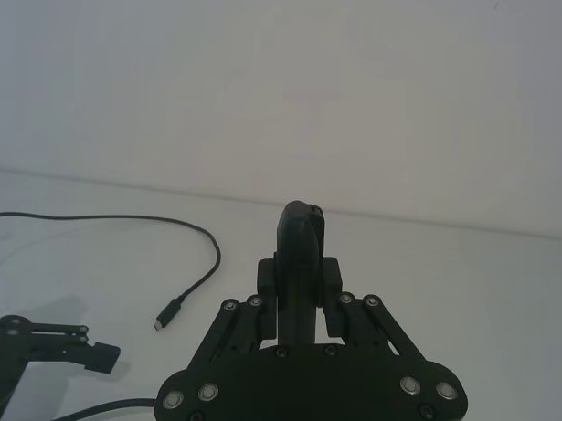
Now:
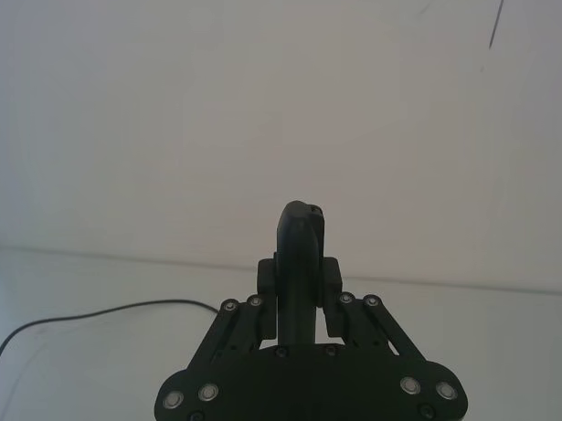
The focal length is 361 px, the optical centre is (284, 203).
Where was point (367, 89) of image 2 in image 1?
[384, 12]
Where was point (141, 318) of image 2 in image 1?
[123, 228]
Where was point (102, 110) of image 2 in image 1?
[92, 5]
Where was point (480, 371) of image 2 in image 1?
[464, 286]
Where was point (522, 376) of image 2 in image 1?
[501, 291]
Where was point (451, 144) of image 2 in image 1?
[456, 79]
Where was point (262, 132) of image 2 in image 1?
[269, 48]
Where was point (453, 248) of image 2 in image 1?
[440, 187]
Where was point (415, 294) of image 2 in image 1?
[401, 227]
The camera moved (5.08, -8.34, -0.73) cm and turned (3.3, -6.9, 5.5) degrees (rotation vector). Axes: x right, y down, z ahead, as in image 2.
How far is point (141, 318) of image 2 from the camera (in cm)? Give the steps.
In image 1: (123, 228)
Lens distortion: small
Corrected for the turn = (123, 228) rotated by (-3.3, 6.9, -5.5) degrees = (176, 260)
Disparity in y = 260 - 318 = -58 px
Pixels from centre = 260 - 203 = 57 px
Depth = (focal length * move down - pixels from centre * move ahead) / disparity = (361 * (-8.34) - 57 * (-0.73)) / (-58) = (-3010.74 - (-41.61)) / (-58) = -2969.13 / (-58) = 51.2 cm
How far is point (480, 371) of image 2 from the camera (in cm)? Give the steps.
In image 1: (464, 286)
Lens distortion: small
Corrected for the turn = (464, 286) rotated by (-3.3, 6.9, -5.5) degrees = (534, 294)
Disparity in y = 294 - 371 = -77 px
Pixels from centre = 294 - 203 = 91 px
Depth = (focal length * move down - pixels from centre * move ahead) / disparity = (361 * (-8.34) - 91 * (-0.73)) / (-77) = (-3010.74 - (-66.43)) / (-77) = -2944.31 / (-77) = 38.2 cm
